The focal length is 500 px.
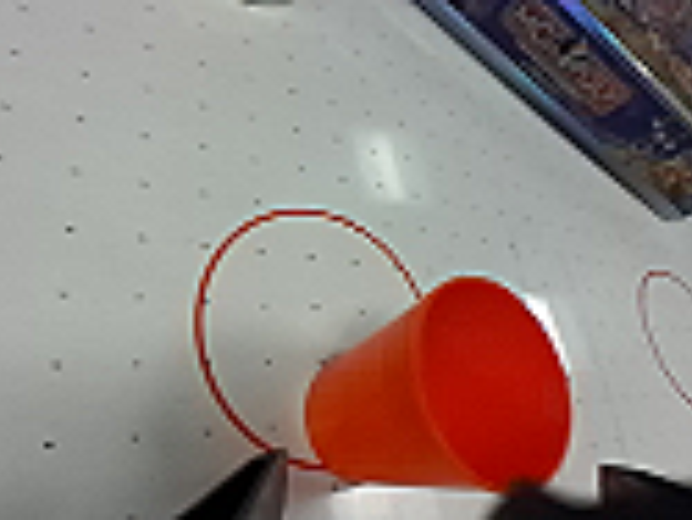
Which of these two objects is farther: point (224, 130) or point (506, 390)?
point (224, 130)

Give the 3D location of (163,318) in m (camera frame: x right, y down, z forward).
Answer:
(-0.071, 0.023, 0.198)

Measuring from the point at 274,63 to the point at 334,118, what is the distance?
0.05 meters

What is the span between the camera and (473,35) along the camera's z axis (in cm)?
39.6

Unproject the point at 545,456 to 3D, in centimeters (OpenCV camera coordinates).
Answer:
(6.6, 6.6, 16.6)

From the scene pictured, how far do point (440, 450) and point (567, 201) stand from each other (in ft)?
1.03

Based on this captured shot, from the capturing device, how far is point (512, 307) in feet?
0.60

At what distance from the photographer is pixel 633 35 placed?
0.41 metres

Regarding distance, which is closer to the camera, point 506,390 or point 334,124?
point 506,390

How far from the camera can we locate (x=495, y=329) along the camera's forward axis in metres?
0.19

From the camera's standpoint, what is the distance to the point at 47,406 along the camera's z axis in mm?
168

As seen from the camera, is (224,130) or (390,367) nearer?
(390,367)

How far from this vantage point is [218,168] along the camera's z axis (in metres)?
0.24

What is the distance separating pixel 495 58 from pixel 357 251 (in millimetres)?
241

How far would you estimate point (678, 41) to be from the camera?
481mm

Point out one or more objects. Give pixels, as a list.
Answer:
- orange bowl [451, 395]
- red printed ring [207, 295]

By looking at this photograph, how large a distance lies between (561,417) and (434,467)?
0.05 metres

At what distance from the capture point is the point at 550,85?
1.336ft
